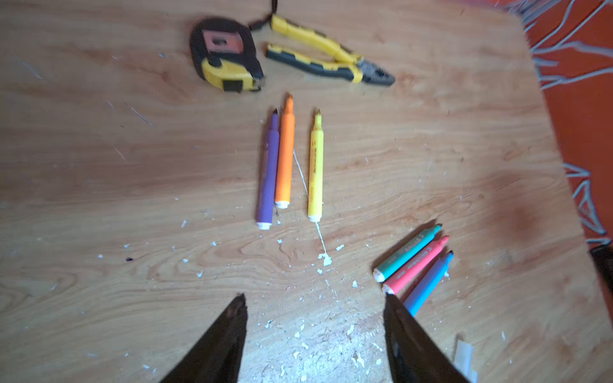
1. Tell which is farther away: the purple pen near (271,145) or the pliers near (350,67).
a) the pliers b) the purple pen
a) the pliers
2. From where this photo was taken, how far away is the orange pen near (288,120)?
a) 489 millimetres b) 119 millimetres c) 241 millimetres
c) 241 millimetres
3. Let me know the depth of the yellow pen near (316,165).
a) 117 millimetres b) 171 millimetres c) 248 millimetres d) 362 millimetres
c) 248 millimetres
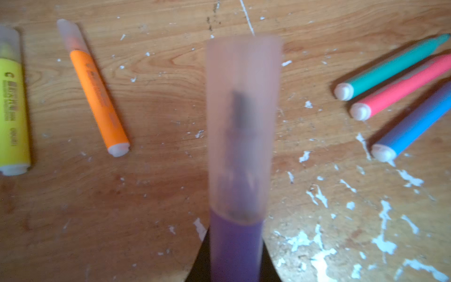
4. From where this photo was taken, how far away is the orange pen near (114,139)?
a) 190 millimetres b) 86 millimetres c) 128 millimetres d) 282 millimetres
c) 128 millimetres
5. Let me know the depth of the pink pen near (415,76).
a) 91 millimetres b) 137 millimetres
b) 137 millimetres
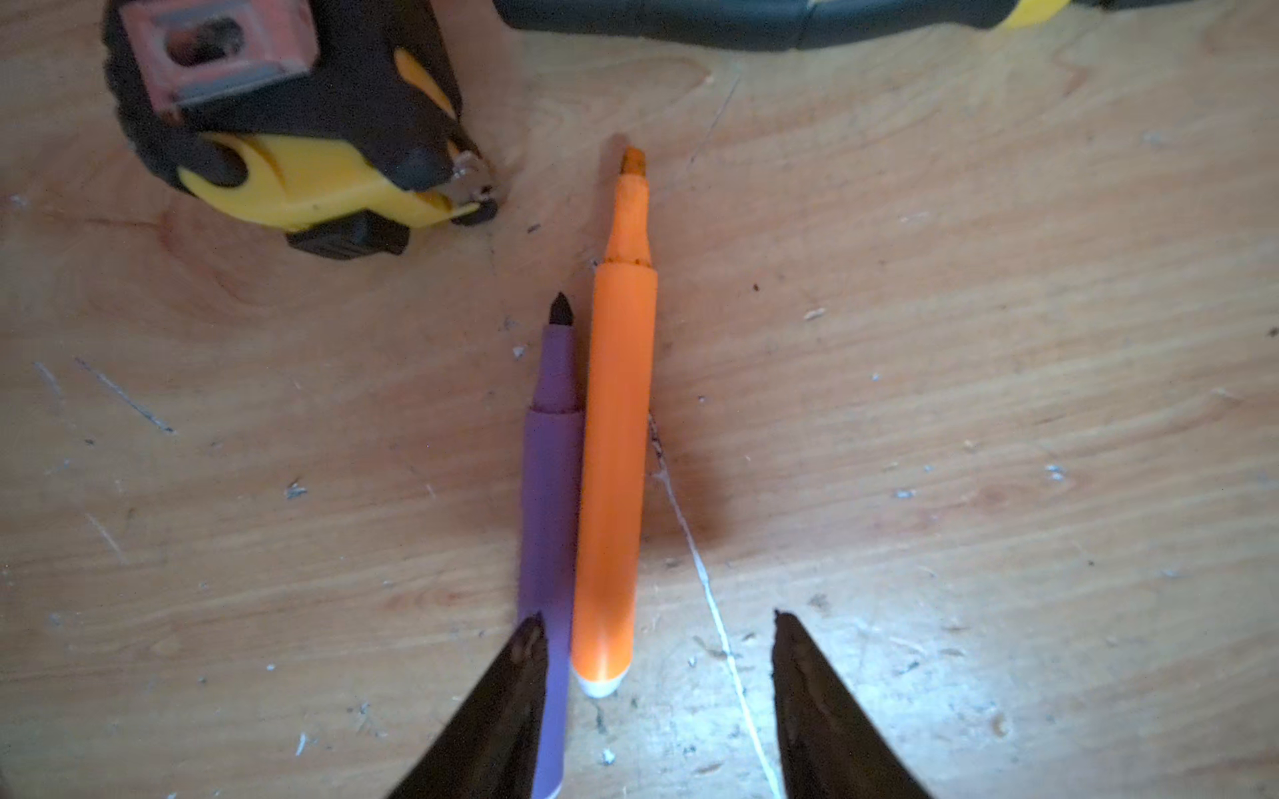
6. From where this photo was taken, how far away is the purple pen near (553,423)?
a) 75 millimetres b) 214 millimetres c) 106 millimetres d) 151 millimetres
c) 106 millimetres
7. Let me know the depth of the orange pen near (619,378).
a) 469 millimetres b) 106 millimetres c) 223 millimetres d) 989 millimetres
b) 106 millimetres
